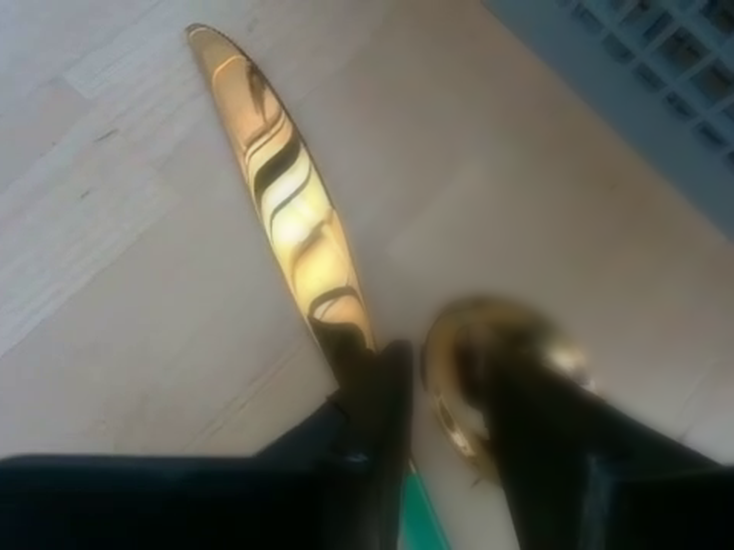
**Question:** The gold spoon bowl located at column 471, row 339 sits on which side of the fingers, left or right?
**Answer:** Easy: right.

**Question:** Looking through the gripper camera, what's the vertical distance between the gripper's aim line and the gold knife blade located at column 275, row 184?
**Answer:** You need 3.5 centimetres up.

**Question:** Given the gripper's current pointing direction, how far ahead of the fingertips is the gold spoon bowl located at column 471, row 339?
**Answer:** Roughly 1.7 centimetres ahead of the tips.

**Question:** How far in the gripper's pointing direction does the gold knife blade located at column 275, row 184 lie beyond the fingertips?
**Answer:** About 3.1 centimetres.

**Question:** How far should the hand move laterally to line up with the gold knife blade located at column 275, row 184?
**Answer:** Maybe 3.9 centimetres left.

